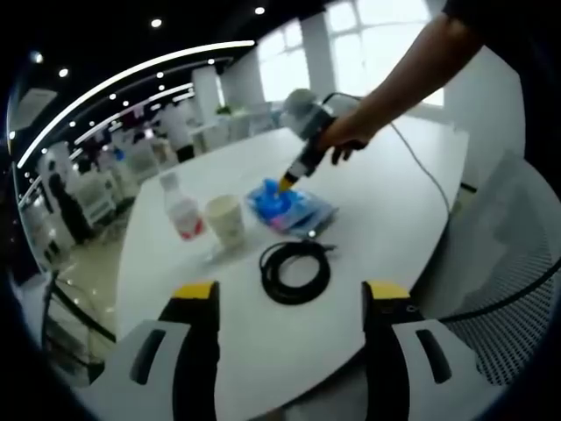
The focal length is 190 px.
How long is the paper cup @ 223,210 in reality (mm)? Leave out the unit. 99
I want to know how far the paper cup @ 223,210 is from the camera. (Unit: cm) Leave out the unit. 30.1
